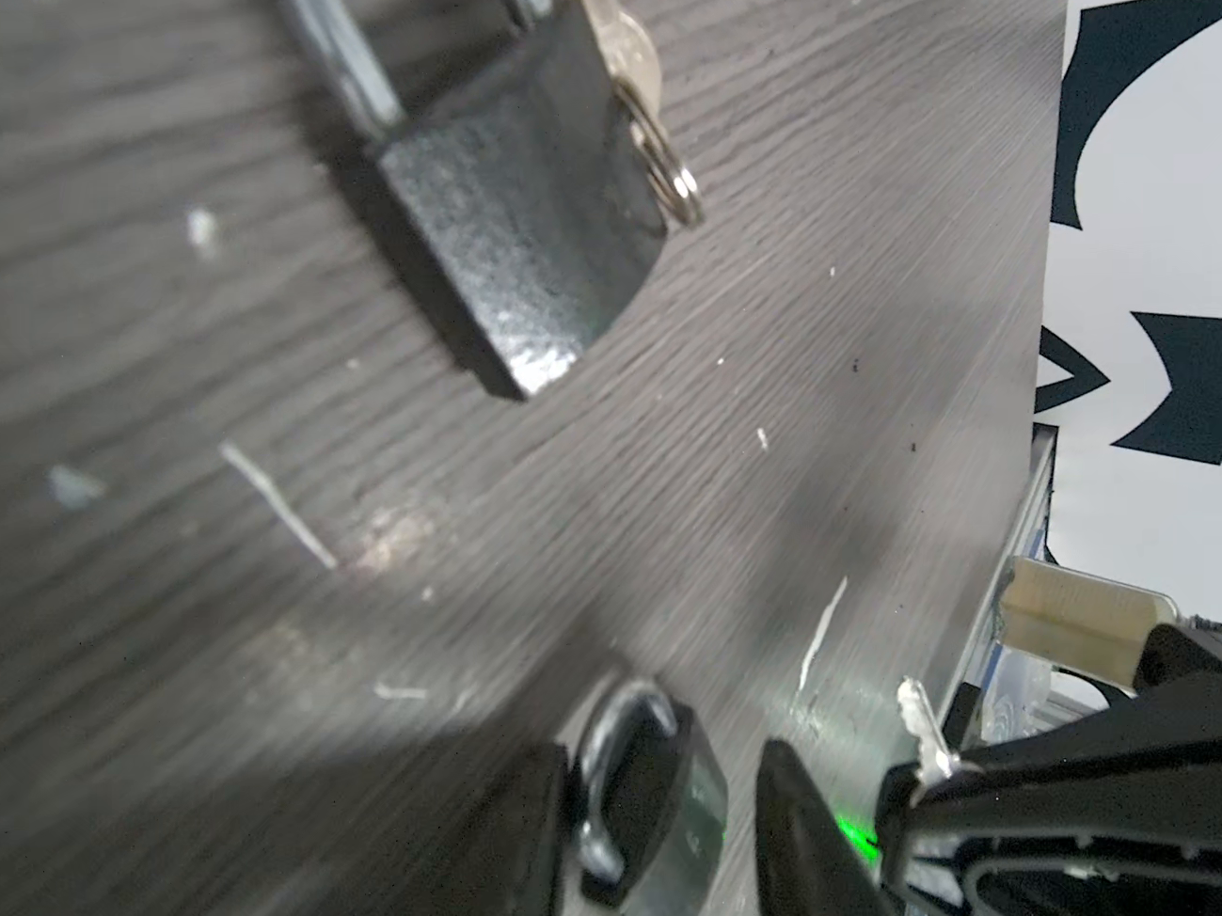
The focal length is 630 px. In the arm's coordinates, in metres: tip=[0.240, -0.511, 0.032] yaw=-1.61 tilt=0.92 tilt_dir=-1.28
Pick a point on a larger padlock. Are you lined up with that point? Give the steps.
Larger padlock: at (521, 204)
Where the gripper would land if lowered vertically: (594, 753)
Gap right in the picture ≈ -0.020 m
Gap up in the picture ≈ 0.076 m
Picture right, in the arm's axes = (cos(yaw), sin(yaw)) = (cos(-1.61), sin(-1.61)) = (-0.039, -0.999)
Picture up, in the arm's axes = (-sin(yaw), cos(yaw)) = (0.999, -0.039)
Move = gap right * picture right + gap up * picture up = -0.020 * (-0.039, -0.999) + 0.076 * (0.999, -0.039) = (0.077, 0.017) m
Goal = tip + move = (0.240, -0.511) + (0.077, 0.017) = (0.317, -0.494) m
Length of the move = sqrt(0.077^2 + 0.017^2) = 0.079 m
Lined up (within 0.02 m)? 0.079 >= 0.02, so no
